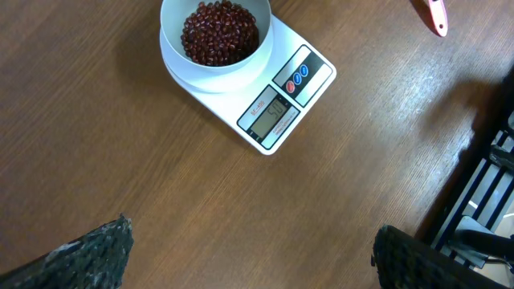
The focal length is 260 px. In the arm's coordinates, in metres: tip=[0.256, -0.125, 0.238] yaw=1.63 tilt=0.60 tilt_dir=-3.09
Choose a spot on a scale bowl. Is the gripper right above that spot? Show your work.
Scale bowl: at (170, 14)
Spot straight below the gripper: (255, 198)
Error right in the image ≈ -0.098 m
Error up in the image ≈ 0.205 m
Image right, in the arm's axes = (cos(yaw), sin(yaw)) = (cos(1.63), sin(1.63)) = (-0.059, 0.998)
Image up, in the arm's axes = (-sin(yaw), cos(yaw)) = (-0.998, -0.059)
Move = error right × image right + error up × image up = -0.098 × (-0.059, 0.998) + 0.205 × (-0.998, -0.059) = (-0.199, -0.110) m
Goal = tip + move = (0.256, -0.125) + (-0.199, -0.110) = (0.057, -0.235) m
Length of the move = √((-0.199)² + (-0.110)²) = 0.227 m
Lined up (within 0.02 m)? 0.227 ≥ 0.02, so no
